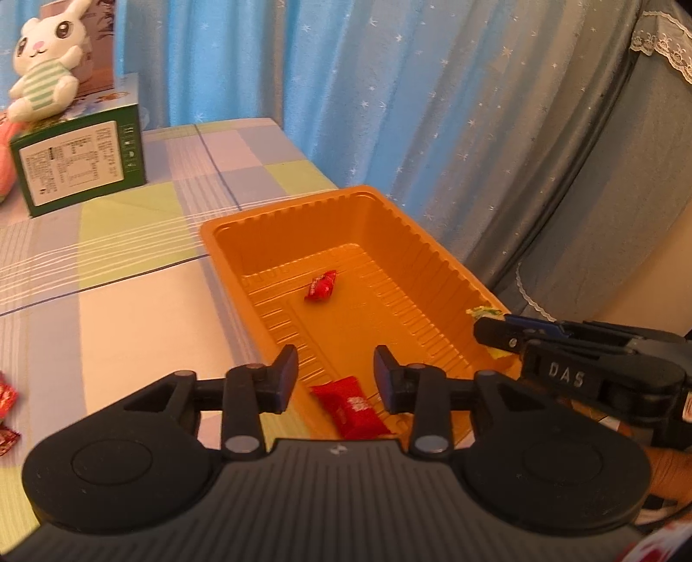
### hey which is further back, the spot at pixel [208, 54] or the spot at pixel [143, 406]
spot at pixel [208, 54]

### Between the spot at pixel [240, 75] and the spot at pixel [376, 421], which is at greater depth?
spot at pixel [240, 75]

### Compute the depth of the spot at pixel [444, 93] in camera coordinates. Report lengths in inches. Just the number.
29.6

### How far into the scene is the spot at pixel [333, 14], counting from the camera (inches)? Just the number.
21.5

### Determine whether the spot at pixel [162, 318] is positioned at a distance of less than 16 in from the camera. Answer yes or no.
yes

### From the spot at pixel [143, 406], how far is the spot at pixel [444, 93] (inches)? Just the number.
36.5

